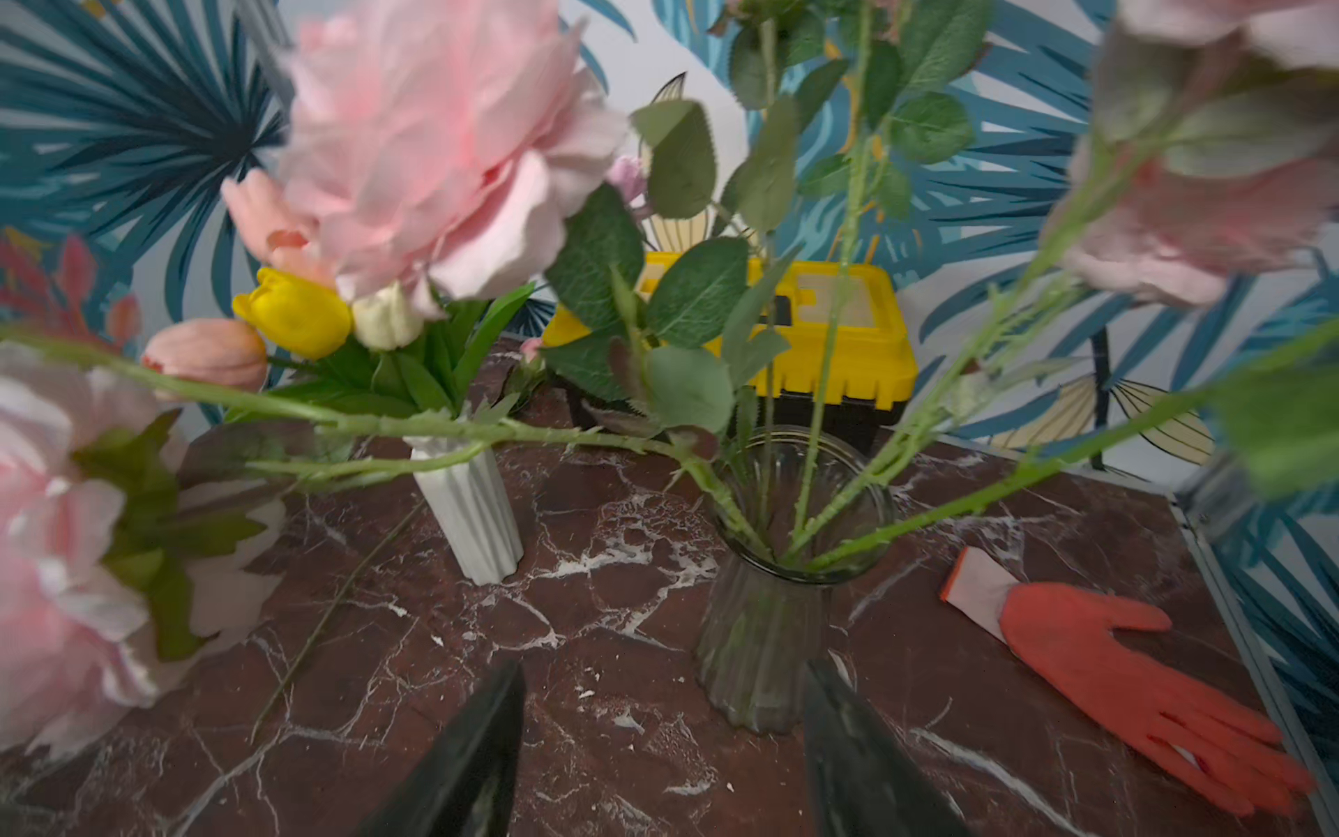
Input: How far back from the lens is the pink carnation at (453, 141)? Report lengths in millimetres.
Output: 84 millimetres
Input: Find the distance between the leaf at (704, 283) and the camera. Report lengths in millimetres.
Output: 154 millimetres
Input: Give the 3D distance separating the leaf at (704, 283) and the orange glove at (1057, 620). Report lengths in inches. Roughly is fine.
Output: 18 inches
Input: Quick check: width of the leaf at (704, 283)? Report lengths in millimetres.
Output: 25 millimetres
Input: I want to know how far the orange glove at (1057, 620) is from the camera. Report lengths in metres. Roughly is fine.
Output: 0.41 metres
